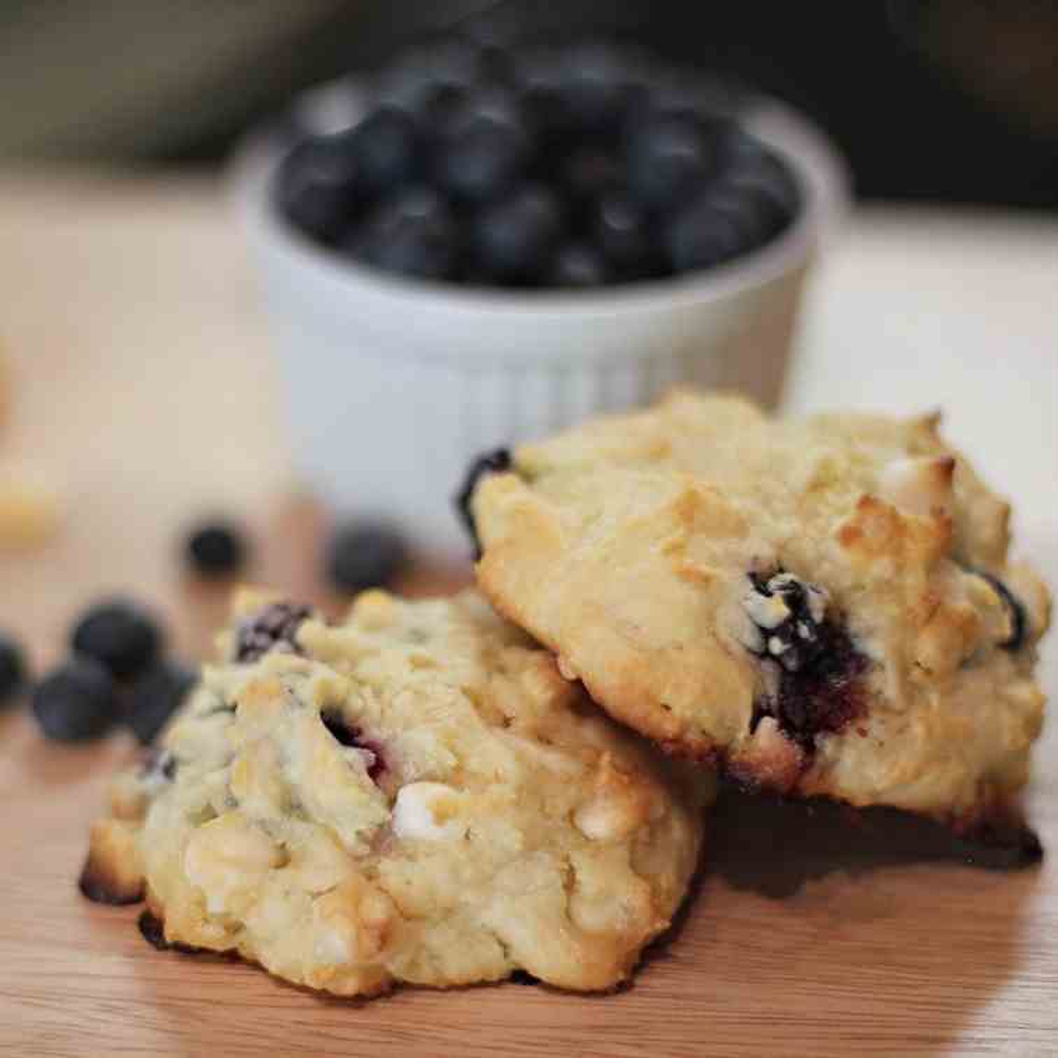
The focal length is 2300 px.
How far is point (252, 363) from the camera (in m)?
0.457
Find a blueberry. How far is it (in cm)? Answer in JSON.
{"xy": [803, 659], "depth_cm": 26.1}
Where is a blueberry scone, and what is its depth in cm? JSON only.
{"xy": [400, 805], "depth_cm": 26.1}
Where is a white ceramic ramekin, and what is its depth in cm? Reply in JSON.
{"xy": [507, 349], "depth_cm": 35.8}
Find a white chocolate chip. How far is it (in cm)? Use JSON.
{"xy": [228, 859], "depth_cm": 26.1}
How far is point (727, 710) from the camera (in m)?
0.258
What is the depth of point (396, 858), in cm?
26.0
